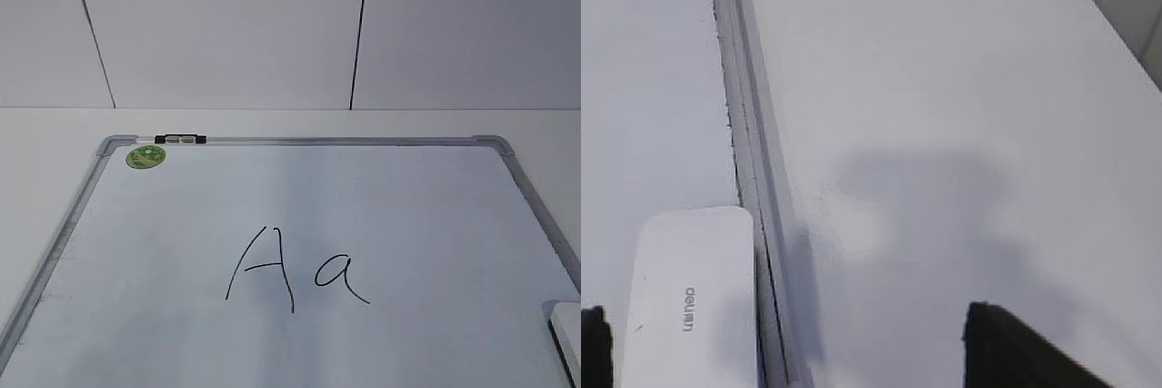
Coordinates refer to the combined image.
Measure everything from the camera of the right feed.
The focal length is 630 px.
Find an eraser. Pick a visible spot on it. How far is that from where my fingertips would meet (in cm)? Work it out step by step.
Where the fingertips would meet: pixel (785, 346), depth ~ 12.1 cm
Eraser: pixel (694, 334), depth ~ 29.0 cm
Forward = object depth - fingertip depth = 29.0 - 12.1 = 16.9 cm
Right of the fingertips ~ -4.3 cm
Down from the fingertips ~ 3.0 cm
Total distance = sqrt(forward**2 + right**2 + down**2) = sqrt(16.9**2 + (-4.3)**2 + 3.0**2) = 17.7 cm
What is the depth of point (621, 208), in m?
0.374
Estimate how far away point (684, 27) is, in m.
0.472
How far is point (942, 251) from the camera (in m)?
0.346
